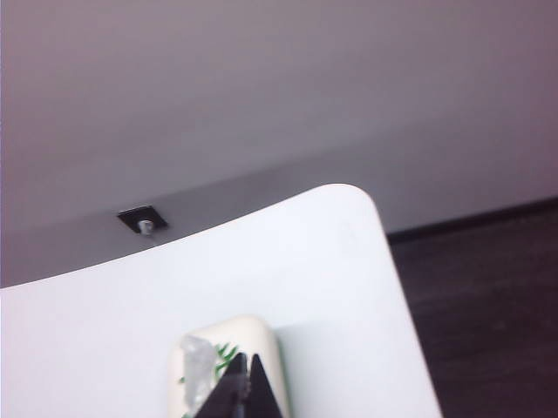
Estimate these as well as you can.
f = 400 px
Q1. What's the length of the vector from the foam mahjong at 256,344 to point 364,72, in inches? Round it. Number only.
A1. 22

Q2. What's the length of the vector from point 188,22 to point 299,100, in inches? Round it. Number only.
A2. 9

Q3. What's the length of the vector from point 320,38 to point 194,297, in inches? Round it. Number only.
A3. 18

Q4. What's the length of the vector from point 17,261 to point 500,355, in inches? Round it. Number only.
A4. 50

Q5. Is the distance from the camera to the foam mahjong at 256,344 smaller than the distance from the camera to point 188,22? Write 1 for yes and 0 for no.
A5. 1

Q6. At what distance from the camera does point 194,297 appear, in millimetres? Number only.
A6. 423

